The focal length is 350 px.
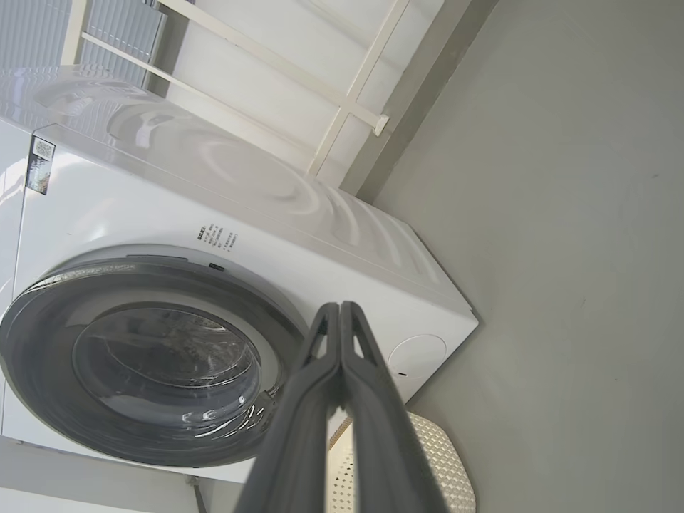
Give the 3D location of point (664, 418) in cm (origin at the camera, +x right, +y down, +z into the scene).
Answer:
(31.0, 15.6, 33.2)

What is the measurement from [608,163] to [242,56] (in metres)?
0.867

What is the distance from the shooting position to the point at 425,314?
532mm

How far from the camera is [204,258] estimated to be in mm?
426

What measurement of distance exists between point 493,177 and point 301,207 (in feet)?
1.270

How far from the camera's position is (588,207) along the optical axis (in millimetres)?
484

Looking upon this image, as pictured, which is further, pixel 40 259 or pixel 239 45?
pixel 239 45

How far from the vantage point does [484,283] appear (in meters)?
0.605

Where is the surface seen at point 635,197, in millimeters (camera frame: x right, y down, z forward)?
(361, -73, 430)

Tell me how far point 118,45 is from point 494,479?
1.224 metres

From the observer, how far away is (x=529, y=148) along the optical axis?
0.623 m

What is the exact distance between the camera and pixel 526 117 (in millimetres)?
656

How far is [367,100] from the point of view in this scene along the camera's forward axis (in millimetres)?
1043

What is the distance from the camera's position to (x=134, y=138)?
0.445 meters

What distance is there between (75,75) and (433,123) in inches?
32.23

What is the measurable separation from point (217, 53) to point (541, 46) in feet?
2.513

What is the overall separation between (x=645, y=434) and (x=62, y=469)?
6.204ft

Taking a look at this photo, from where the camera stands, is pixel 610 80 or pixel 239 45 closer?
pixel 610 80

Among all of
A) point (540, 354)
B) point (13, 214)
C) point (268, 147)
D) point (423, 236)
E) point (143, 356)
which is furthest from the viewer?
point (268, 147)

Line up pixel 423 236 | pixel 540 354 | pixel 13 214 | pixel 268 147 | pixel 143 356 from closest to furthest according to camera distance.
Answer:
1. pixel 13 214
2. pixel 540 354
3. pixel 143 356
4. pixel 423 236
5. pixel 268 147

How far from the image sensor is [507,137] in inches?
26.90

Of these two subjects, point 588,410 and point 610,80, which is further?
point 610,80

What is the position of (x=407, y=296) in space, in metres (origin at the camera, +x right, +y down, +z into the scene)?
(0.095, 0.057, 0.508)
